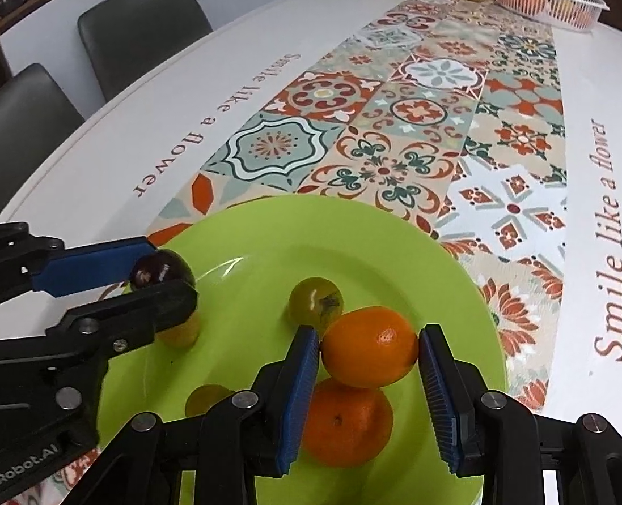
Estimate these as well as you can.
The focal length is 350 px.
Prompt: Farther one, the spot at [513, 11] or the spot at [523, 189]?
Response: The spot at [513, 11].

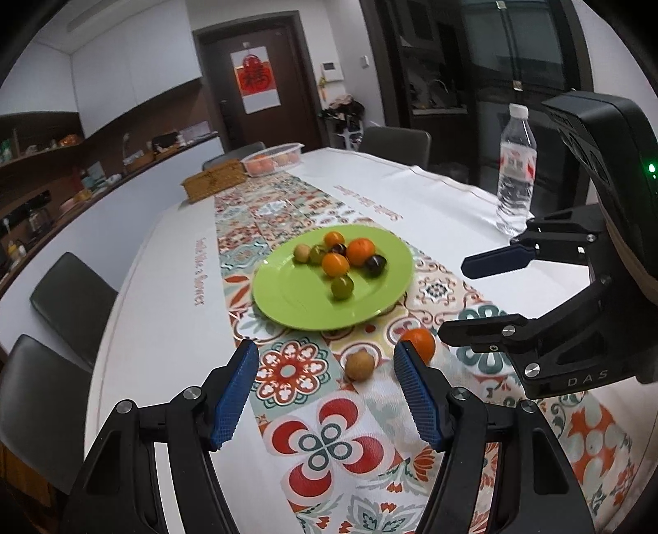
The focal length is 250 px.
Prompt: Farther one, the spot at [288, 384] or the spot at [433, 142]?
Response: The spot at [433, 142].

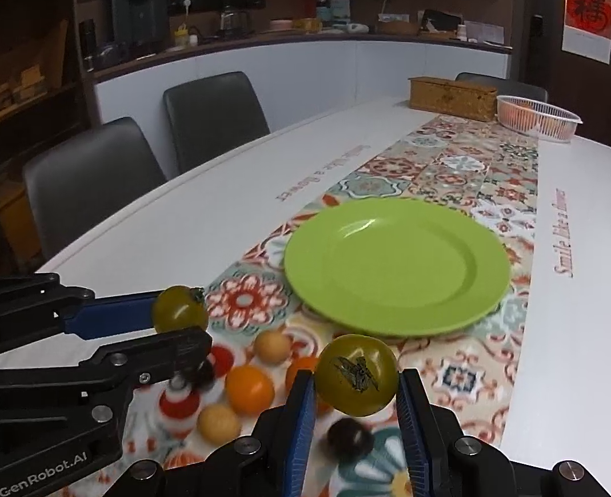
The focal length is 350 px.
Prompt: Farther one, the spot at [297, 295] or the spot at [480, 38]?
Response: The spot at [480, 38].

